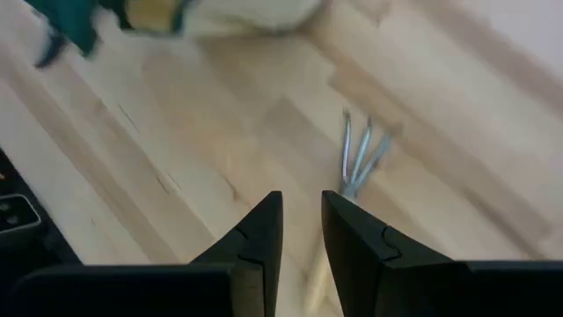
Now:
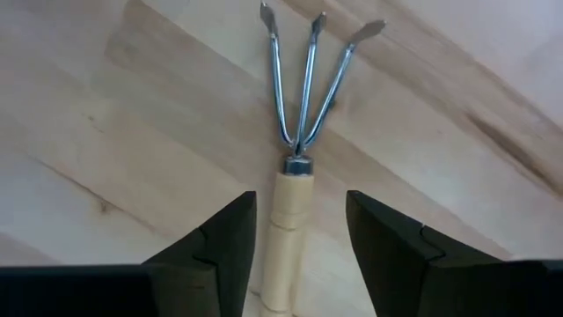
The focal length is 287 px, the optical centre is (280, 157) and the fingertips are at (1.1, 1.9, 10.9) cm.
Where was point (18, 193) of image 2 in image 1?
[198, 180]
